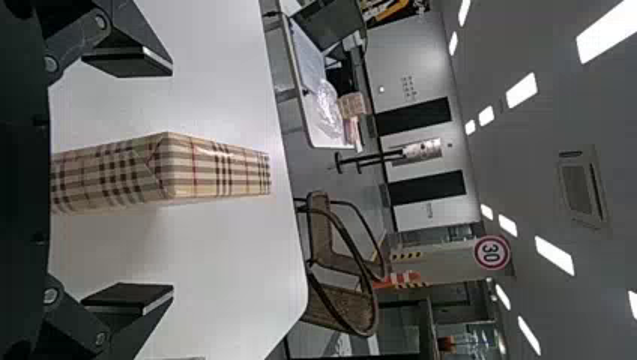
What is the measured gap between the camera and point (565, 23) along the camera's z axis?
3296mm

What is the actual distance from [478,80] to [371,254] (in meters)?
4.48

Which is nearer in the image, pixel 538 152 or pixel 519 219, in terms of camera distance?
pixel 538 152

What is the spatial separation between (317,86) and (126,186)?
1.17m

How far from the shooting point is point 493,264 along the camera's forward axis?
4.37 metres

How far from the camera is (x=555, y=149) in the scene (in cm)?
403.0

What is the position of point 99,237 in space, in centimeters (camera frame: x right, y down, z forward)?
(-16.1, 4.3, 23.2)

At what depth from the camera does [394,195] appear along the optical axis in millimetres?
10527

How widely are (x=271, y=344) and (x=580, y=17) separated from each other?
3990 mm

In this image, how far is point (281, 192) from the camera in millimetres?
521

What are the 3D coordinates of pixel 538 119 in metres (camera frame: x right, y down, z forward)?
(2.910, -0.805, 4.384)

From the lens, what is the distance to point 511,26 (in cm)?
471.1

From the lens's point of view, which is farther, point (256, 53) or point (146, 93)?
point (256, 53)

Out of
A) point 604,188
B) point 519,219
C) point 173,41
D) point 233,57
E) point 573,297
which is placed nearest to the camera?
point 173,41

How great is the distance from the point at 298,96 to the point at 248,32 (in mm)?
564

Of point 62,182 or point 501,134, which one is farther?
point 501,134

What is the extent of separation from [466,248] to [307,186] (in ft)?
18.65

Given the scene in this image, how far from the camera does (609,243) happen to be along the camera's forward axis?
10.639ft

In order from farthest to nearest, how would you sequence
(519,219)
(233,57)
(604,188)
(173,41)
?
(519,219)
(604,188)
(233,57)
(173,41)

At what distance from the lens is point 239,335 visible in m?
0.36

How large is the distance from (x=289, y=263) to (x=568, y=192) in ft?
14.36

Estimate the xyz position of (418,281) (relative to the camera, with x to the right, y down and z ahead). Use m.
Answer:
(1.362, 1.482, 4.680)

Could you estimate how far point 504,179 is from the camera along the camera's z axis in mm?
6580
